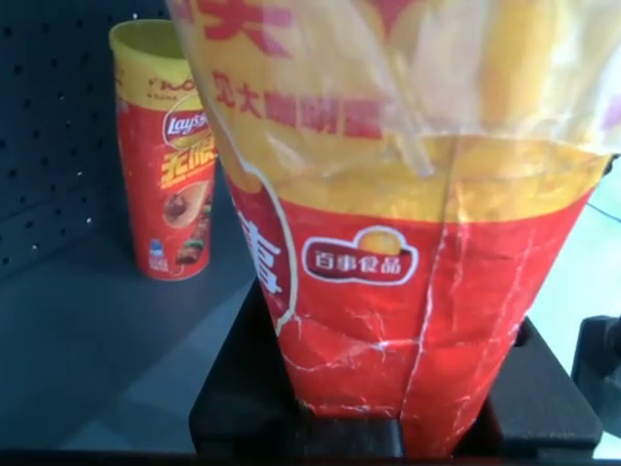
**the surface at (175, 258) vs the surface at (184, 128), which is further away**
The surface at (175, 258)

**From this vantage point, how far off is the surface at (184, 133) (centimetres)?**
~27.6 centimetres

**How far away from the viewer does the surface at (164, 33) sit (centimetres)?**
~27.5 centimetres

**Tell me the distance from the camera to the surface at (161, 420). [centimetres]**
~28.4 centimetres

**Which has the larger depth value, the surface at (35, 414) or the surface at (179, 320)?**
The surface at (179, 320)

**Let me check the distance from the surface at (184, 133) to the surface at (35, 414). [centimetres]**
~19.8 centimetres

